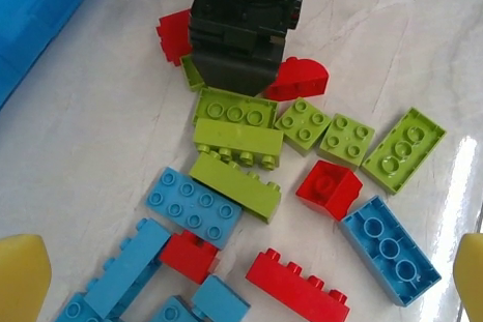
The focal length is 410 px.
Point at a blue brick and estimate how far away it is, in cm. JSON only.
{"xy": [194, 205], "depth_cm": 28.5}
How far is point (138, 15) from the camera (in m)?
0.38
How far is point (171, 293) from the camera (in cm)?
28.0
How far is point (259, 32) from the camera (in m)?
0.24
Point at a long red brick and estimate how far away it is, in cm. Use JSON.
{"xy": [297, 293], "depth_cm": 24.7}
